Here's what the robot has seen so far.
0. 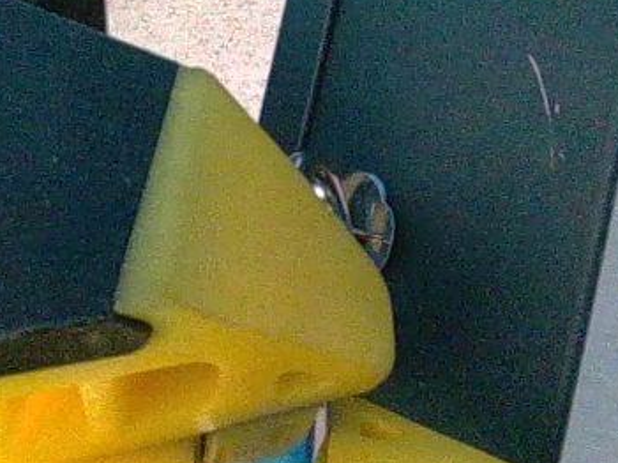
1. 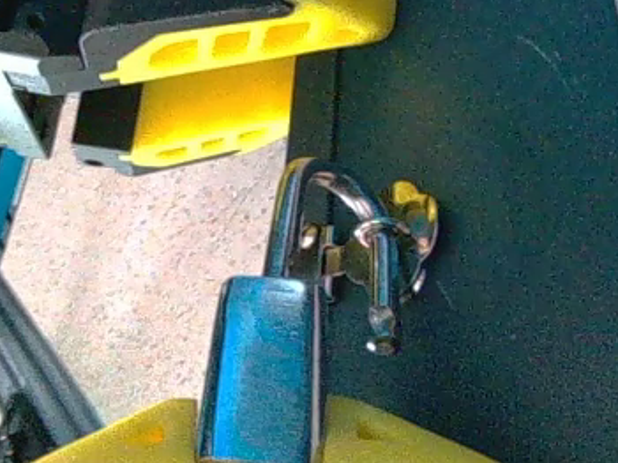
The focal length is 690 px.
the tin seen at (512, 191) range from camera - 12.9 cm
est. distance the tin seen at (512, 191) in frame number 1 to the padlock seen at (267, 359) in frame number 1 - 6.3 cm
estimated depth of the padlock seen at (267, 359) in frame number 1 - 8.9 cm
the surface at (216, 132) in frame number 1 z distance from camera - 18.2 cm
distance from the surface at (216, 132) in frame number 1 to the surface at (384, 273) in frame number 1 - 7.7 cm
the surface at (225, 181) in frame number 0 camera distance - 6.5 cm
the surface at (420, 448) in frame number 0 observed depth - 7.8 cm
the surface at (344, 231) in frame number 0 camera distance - 8.3 cm
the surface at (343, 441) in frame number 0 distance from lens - 7.9 cm
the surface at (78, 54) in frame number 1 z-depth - 11.7 cm
